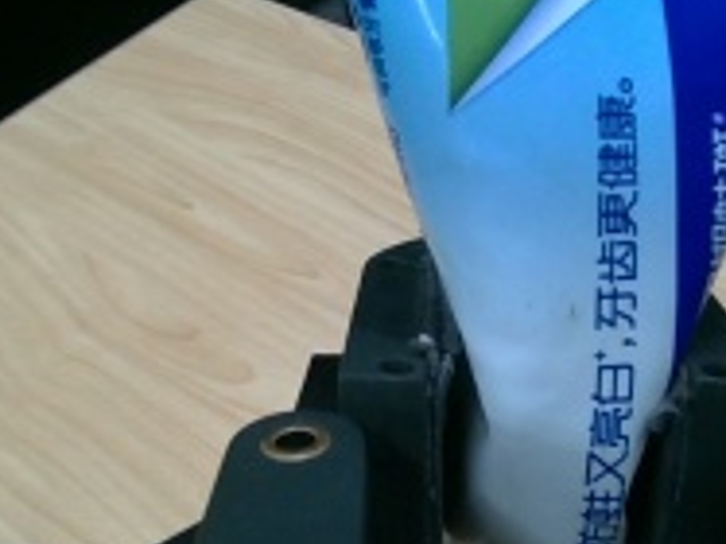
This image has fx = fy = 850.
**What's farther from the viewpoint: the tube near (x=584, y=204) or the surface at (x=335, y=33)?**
The surface at (x=335, y=33).

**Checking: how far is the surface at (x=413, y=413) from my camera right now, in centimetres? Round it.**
Approximately 8cm.

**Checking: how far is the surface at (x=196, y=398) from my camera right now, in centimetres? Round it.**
Approximately 39cm.

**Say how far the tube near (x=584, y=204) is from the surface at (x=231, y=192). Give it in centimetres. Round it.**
Approximately 43cm.

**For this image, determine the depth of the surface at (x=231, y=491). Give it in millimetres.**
Approximately 68mm.

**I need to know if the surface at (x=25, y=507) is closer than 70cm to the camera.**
Yes.

